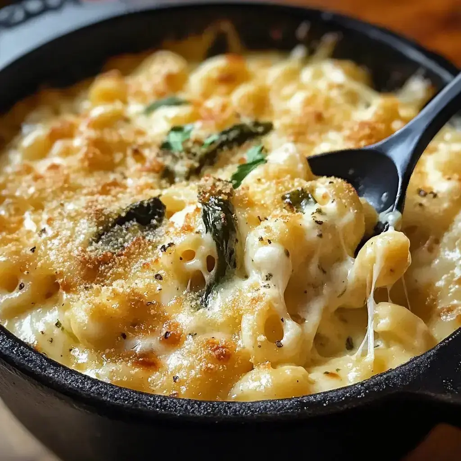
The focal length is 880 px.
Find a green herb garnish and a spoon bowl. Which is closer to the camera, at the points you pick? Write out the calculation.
Green herb garnish: pixel (218, 228), depth ≈ 30.5 cm
Spoon bowl: pixel (362, 173), depth ≈ 34.2 cm
Compare the depths: 30.5 < 34.2
Answer: green herb garnish
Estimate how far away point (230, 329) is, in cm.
29.4
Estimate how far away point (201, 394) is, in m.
0.28
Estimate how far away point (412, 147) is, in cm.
33.6
